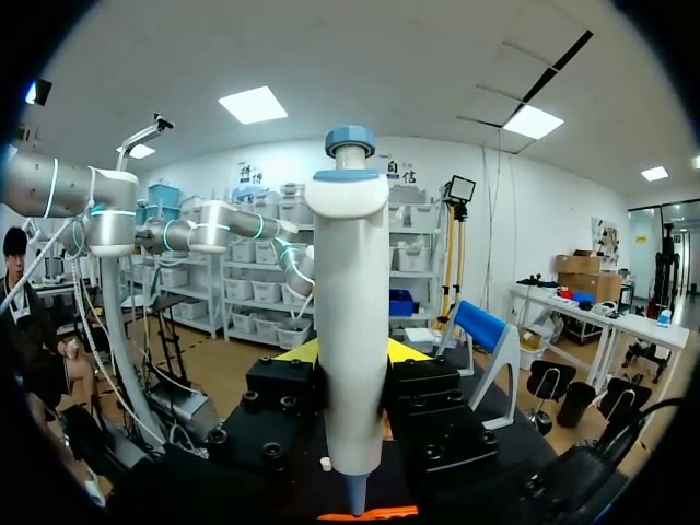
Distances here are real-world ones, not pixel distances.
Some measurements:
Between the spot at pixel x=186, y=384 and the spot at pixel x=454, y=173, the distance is 3.58m.
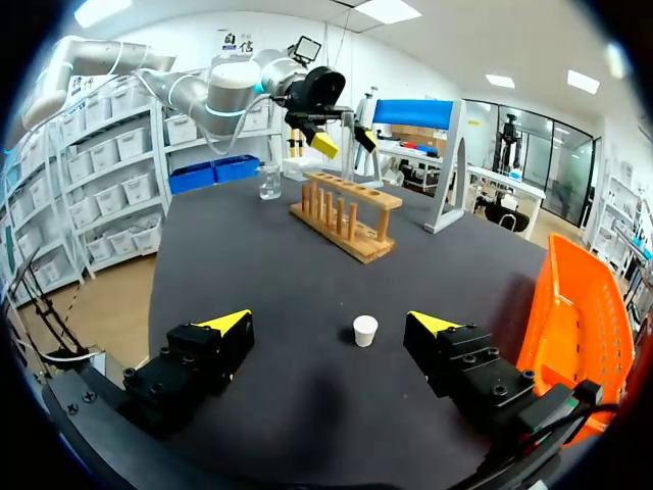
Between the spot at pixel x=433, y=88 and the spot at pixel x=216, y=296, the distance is 5.25m.
